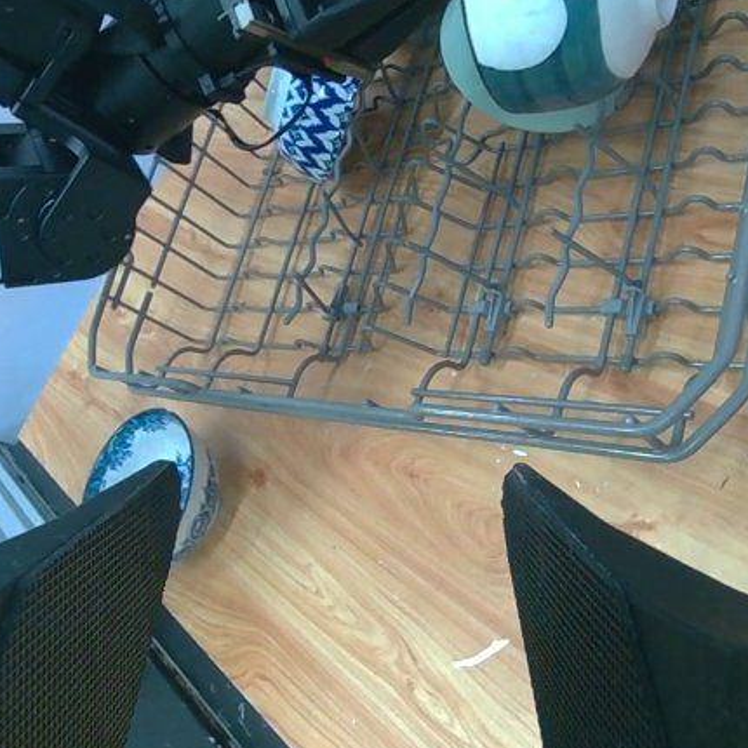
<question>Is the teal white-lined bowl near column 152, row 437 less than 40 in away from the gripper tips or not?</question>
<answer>yes</answer>
